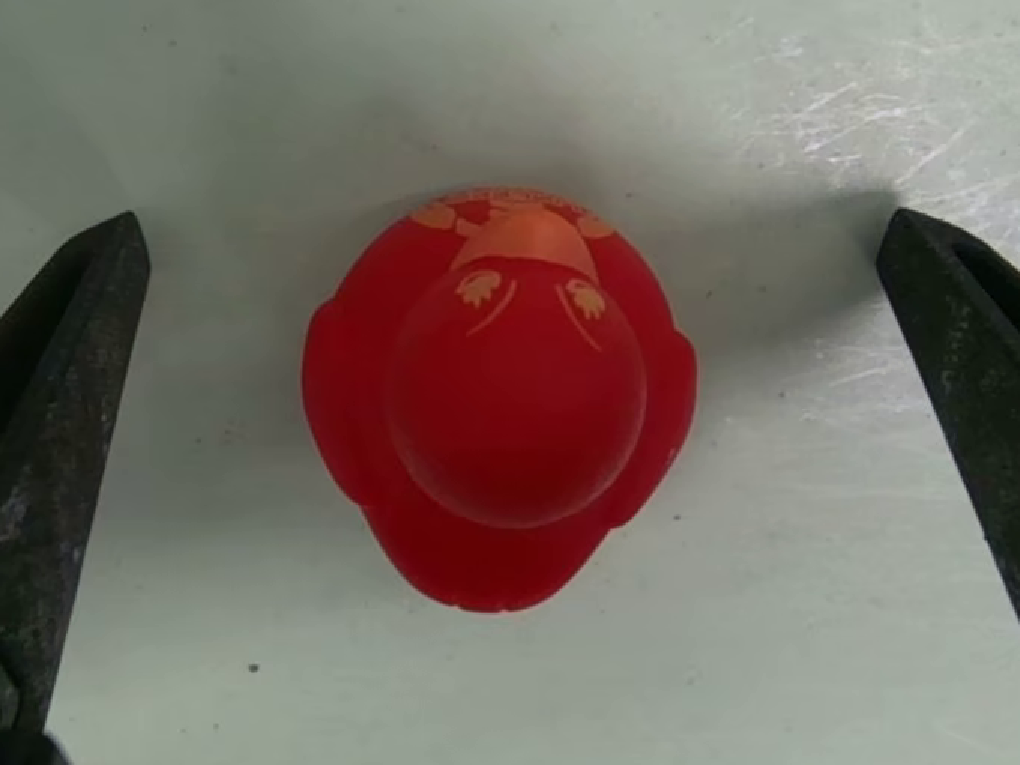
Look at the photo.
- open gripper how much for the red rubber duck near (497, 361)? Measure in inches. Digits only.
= 1.7
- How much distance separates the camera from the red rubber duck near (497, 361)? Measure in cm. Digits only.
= 8.6
